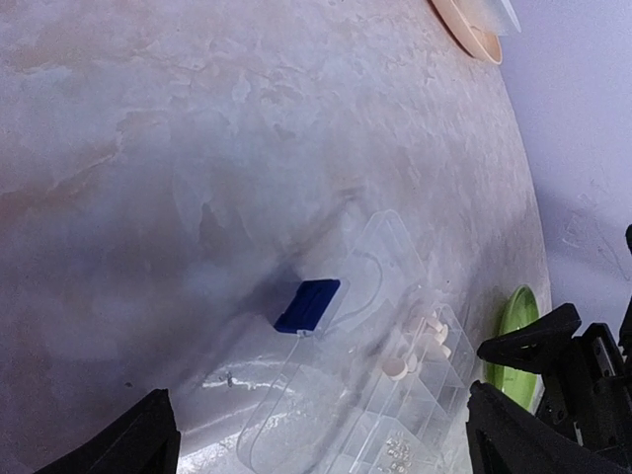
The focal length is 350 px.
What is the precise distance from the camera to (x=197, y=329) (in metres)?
0.11

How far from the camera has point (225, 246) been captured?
125 millimetres

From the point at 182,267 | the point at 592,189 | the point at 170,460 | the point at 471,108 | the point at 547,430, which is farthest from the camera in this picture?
the point at 592,189

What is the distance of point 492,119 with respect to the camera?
37.5cm

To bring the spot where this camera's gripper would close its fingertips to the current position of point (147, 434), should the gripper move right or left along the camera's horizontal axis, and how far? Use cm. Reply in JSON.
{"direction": "left", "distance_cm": 4.7}

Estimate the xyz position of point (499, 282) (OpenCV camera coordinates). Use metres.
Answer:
(0.178, 0.044, 0.308)

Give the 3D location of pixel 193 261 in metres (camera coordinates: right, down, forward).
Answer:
(-0.043, 0.008, 0.115)

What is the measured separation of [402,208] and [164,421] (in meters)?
0.17

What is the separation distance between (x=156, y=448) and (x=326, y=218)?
118 mm

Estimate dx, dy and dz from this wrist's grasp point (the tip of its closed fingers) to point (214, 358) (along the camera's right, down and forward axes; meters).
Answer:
(-0.038, -0.008, 0.021)

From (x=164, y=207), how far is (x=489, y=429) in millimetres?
122

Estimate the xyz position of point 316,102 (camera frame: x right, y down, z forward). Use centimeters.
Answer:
(0.0, -6.8, 16.7)

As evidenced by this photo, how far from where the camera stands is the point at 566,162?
49.5cm

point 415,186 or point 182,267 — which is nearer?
point 182,267

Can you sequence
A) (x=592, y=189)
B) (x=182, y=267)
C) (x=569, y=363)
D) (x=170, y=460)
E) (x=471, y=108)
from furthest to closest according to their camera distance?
(x=592, y=189) → (x=471, y=108) → (x=569, y=363) → (x=182, y=267) → (x=170, y=460)

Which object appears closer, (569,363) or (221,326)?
(221,326)

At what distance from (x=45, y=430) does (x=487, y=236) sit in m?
0.34

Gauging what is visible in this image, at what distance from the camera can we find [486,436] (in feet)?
0.26

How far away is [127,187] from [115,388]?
6.5 centimetres

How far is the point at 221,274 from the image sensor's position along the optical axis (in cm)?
12.2

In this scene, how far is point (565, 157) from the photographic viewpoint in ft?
1.62

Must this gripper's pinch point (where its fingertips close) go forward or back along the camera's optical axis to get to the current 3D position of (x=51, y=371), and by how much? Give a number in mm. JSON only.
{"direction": "back", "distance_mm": 17}

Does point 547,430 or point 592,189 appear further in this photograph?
point 592,189

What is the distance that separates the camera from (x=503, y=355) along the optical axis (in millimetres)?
211

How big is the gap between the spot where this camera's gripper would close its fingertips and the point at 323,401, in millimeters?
55

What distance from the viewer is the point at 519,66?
0.51 meters

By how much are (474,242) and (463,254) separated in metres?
0.03
